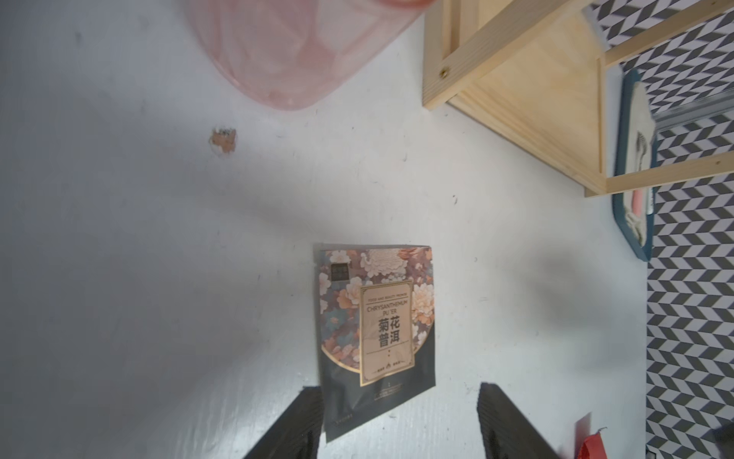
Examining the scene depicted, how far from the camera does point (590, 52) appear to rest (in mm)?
312

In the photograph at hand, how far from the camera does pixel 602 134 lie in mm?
329

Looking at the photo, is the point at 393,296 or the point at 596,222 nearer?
the point at 393,296

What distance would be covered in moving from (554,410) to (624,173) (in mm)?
381

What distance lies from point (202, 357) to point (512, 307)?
231 millimetres

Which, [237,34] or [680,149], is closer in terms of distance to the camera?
[237,34]

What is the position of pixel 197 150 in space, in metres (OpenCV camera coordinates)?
(-0.076, -0.036, 0.102)

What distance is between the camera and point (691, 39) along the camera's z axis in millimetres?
444

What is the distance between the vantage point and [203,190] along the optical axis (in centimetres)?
10.3

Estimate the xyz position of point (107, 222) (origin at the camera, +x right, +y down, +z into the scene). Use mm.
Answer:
(-96, -7, 87)

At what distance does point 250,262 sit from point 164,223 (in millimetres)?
32

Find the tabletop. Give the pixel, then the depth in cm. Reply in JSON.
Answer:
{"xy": [158, 278], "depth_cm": 9.5}

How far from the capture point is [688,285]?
558 mm

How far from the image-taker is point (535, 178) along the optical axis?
0.270m

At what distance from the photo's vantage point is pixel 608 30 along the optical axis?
0.439 meters

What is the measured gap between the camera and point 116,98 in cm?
9.0

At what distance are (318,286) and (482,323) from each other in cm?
14.2

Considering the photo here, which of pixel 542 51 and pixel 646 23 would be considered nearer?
pixel 542 51
